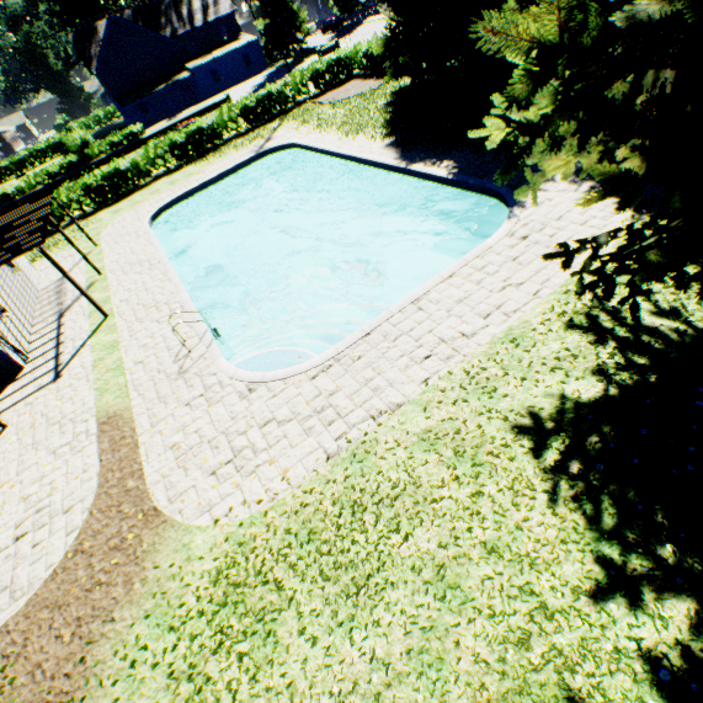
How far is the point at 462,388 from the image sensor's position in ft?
24.5

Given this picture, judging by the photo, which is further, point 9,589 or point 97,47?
point 97,47

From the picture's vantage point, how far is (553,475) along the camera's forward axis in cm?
584

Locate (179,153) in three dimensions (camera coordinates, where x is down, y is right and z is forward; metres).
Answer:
(-14.84, -12.85, 30.16)

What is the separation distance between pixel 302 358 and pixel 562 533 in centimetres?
657

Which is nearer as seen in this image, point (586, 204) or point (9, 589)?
point (586, 204)

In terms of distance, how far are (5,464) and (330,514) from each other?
31.8ft

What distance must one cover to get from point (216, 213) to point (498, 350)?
899 inches

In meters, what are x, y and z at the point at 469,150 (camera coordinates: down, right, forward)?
(-7.67, 4.55, 14.96)

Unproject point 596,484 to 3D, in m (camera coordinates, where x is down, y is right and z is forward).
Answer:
(1.93, 3.55, 5.56)

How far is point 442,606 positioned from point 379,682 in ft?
3.85

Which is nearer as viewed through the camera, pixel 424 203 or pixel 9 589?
pixel 9 589

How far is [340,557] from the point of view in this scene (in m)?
6.09

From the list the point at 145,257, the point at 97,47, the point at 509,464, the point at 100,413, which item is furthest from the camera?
the point at 97,47

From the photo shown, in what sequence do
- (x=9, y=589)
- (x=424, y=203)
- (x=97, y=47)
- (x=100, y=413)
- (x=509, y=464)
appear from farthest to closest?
(x=97, y=47) → (x=424, y=203) → (x=100, y=413) → (x=9, y=589) → (x=509, y=464)

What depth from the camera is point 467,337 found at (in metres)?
8.37

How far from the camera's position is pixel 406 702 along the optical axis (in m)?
4.58

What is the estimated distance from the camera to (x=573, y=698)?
415 centimetres

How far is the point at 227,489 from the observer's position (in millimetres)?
7727

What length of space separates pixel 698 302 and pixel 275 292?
14.2m

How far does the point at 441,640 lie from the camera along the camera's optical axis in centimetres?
491

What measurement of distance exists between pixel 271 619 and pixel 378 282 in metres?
11.3

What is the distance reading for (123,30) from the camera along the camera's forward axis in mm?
51526
